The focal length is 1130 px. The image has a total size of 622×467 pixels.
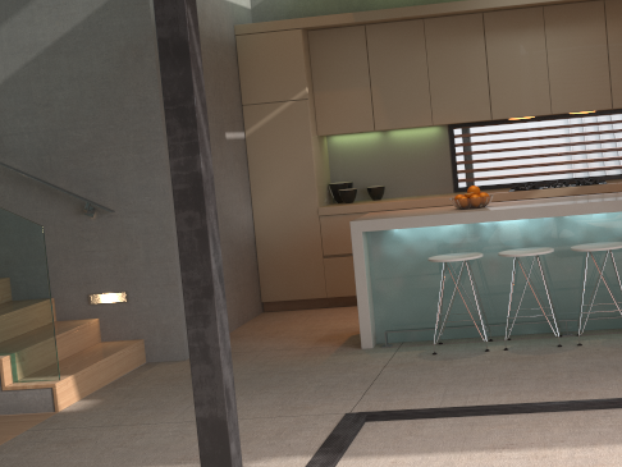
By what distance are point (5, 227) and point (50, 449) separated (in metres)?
1.59

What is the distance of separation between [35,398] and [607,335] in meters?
3.68

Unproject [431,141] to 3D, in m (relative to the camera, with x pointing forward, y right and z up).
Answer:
(10.34, 1.11, 0.85)

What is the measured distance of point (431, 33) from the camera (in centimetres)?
986

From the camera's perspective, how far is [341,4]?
10416mm

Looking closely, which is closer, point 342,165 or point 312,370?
point 312,370

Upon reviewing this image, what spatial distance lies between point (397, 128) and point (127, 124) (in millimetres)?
2794

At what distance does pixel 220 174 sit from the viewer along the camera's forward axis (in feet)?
30.6

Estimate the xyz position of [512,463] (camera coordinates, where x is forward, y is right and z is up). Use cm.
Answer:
(492, 88, -101)

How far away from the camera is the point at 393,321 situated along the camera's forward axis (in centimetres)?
804

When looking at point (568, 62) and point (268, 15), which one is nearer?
point (568, 62)

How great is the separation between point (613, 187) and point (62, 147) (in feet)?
14.7

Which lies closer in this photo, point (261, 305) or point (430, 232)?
point (430, 232)

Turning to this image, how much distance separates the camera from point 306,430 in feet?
19.1

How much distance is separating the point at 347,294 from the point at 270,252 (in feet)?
2.57

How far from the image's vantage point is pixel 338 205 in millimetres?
10103

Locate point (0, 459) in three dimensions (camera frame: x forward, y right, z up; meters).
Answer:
(5.92, -1.57, -1.15)

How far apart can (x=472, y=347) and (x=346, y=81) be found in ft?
11.1

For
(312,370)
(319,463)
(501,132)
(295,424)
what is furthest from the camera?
(501,132)

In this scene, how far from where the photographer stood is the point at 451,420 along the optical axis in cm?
579

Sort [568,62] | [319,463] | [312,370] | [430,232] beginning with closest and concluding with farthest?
1. [319,463]
2. [312,370]
3. [430,232]
4. [568,62]

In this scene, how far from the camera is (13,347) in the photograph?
23.1ft

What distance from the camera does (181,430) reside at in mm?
6127
